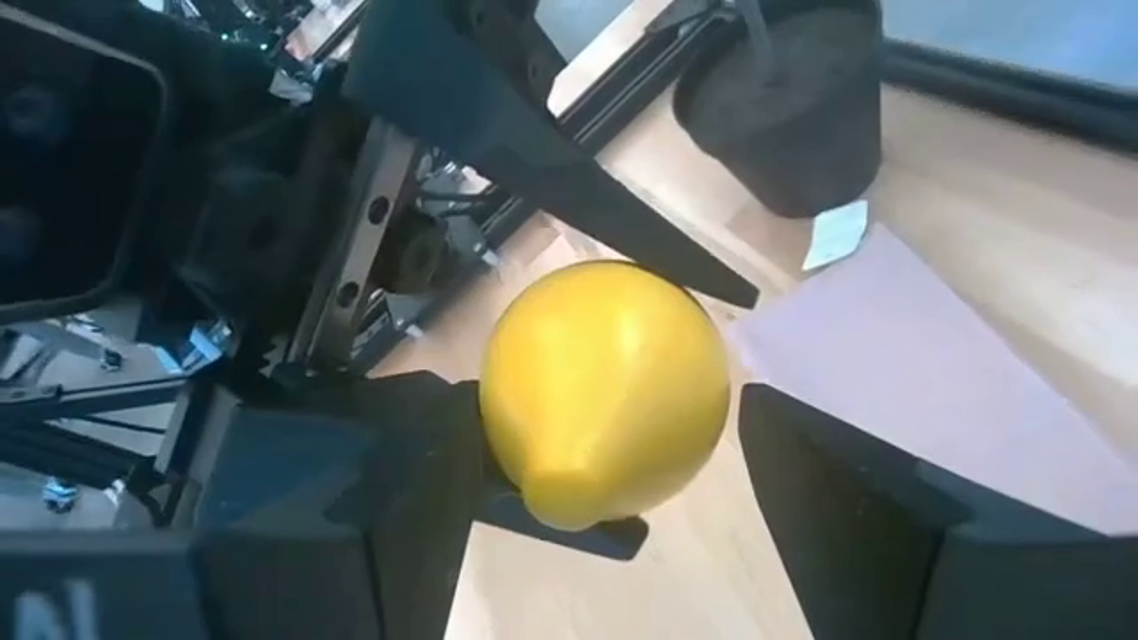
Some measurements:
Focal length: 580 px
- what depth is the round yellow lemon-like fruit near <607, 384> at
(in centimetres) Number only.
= 8.6
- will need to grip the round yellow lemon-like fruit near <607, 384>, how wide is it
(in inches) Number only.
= 1.7
